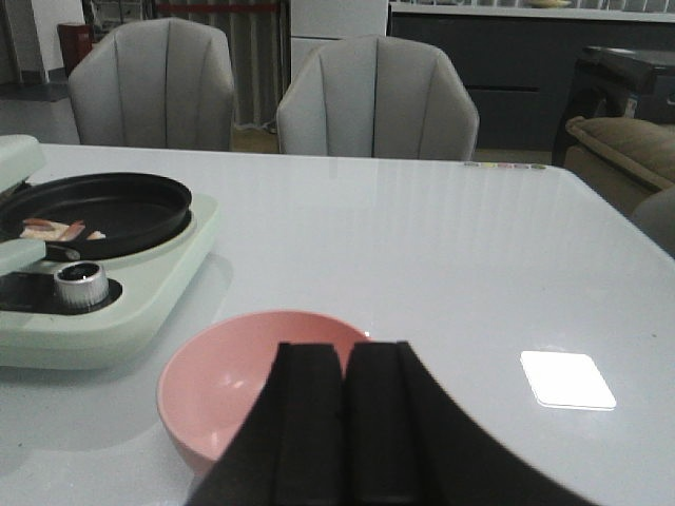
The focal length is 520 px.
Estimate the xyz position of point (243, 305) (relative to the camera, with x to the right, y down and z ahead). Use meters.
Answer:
(-0.084, 0.060, 0.481)

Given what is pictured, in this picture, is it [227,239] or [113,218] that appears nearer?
[113,218]

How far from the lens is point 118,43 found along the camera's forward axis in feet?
5.082

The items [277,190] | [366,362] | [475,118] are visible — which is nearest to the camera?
[366,362]

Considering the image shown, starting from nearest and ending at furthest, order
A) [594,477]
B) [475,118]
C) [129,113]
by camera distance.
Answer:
[594,477] → [475,118] → [129,113]

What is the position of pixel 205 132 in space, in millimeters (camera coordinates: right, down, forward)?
(-385, -324, 1554)

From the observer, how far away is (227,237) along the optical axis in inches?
24.01

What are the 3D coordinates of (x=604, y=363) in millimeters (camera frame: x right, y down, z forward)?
(219, 99, 423)

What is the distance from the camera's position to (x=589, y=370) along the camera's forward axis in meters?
0.414

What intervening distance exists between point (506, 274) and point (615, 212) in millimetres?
288

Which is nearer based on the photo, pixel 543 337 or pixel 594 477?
pixel 594 477

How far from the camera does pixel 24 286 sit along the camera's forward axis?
1.236 ft

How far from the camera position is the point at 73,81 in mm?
1493

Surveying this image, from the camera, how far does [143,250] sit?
0.437 meters

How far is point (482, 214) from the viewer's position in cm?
70.6

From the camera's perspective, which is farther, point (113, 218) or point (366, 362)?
point (113, 218)

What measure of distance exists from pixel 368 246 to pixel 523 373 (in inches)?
9.63

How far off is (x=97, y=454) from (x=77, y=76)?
143.9cm

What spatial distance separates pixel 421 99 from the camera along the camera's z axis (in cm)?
129.3

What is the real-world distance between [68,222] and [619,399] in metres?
0.492

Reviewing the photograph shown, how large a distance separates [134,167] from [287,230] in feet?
1.135

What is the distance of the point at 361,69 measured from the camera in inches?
51.97

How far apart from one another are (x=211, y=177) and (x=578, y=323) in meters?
0.555
